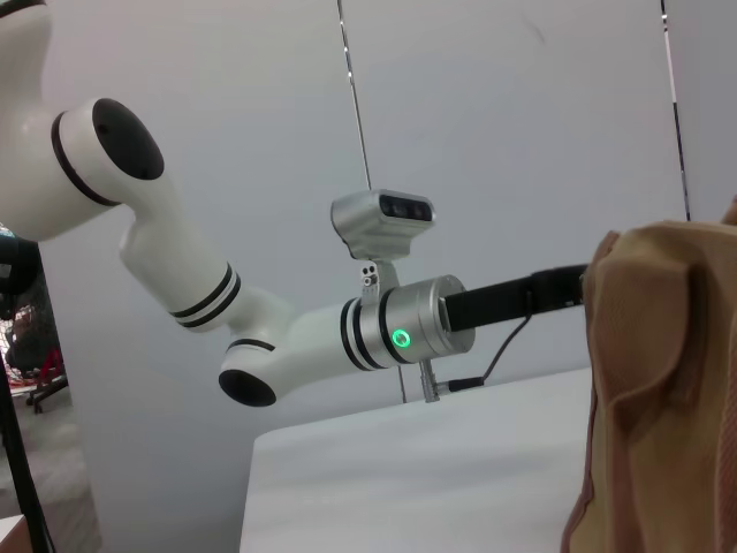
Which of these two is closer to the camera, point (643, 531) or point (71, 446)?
point (643, 531)

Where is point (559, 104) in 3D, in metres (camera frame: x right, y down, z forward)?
(0.233, -0.222, 0.895)

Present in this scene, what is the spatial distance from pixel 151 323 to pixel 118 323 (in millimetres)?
38

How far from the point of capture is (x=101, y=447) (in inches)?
33.27

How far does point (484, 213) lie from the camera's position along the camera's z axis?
888 mm

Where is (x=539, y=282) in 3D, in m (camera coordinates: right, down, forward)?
(0.118, 0.003, 0.503)

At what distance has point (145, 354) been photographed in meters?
0.843

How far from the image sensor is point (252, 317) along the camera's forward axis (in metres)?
0.592

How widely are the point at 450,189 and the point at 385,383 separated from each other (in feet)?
0.851

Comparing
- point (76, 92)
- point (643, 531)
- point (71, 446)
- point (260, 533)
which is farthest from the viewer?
point (71, 446)

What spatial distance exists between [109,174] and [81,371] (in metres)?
0.440

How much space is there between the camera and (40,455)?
2705mm

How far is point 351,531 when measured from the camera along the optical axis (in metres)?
0.556

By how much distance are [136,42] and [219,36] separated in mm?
94

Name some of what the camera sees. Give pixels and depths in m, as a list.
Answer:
- bag [662,392]: 0.339 m

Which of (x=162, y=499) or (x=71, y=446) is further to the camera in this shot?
(x=71, y=446)

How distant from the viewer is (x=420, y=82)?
2.847 feet

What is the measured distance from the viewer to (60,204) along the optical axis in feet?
1.555
